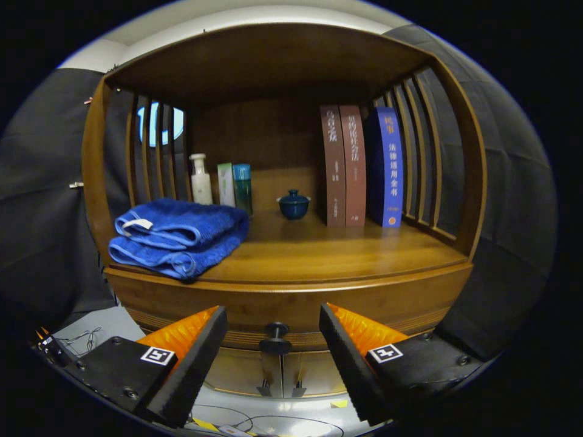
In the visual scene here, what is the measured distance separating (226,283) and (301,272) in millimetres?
83

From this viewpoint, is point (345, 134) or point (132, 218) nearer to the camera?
point (132, 218)

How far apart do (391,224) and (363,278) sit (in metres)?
0.211

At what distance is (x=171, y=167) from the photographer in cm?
39.9

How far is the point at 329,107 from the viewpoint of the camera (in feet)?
1.033

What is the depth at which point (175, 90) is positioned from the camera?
289 millimetres

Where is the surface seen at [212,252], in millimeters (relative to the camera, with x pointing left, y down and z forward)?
(97, 48, 229)

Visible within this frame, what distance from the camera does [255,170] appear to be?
0.511 metres

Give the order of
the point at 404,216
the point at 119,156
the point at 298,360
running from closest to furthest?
the point at 298,360 < the point at 404,216 < the point at 119,156

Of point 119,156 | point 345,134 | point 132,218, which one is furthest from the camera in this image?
point 119,156

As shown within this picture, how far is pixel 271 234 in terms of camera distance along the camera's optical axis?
344 millimetres

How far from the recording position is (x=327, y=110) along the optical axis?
1.042ft

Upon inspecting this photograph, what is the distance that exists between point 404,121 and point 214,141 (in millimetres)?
486

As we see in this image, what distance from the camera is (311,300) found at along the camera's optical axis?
0.606 feet

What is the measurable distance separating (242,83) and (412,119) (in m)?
0.370

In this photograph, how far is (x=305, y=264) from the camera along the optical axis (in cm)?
23.0

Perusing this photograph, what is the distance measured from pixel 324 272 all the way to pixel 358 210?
0.205 metres

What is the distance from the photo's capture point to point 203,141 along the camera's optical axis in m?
0.487

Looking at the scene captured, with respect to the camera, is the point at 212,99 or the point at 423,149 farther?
the point at 212,99

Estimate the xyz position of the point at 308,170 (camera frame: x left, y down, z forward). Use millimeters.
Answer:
(-47, -143, 508)

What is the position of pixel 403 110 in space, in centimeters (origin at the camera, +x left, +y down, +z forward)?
(-25.0, -27.0, 31.5)

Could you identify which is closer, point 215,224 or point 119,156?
point 215,224

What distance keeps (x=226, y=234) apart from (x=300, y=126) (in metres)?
0.385
